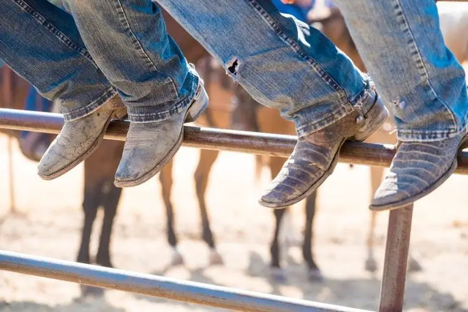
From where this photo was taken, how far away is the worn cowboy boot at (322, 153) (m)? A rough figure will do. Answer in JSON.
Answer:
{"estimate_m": 1.7}
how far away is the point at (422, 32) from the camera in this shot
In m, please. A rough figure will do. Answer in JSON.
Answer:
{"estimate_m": 1.5}
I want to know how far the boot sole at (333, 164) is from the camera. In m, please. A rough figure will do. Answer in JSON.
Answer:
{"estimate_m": 1.7}
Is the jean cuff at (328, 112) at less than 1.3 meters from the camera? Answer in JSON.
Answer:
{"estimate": false}
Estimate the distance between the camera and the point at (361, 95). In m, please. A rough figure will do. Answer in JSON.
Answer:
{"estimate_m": 1.7}
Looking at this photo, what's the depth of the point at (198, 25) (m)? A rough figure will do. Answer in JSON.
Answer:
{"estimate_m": 1.7}
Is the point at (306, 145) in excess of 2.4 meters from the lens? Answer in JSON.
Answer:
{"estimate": false}
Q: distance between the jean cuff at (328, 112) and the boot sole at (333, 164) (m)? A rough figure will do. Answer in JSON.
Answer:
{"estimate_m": 0.1}
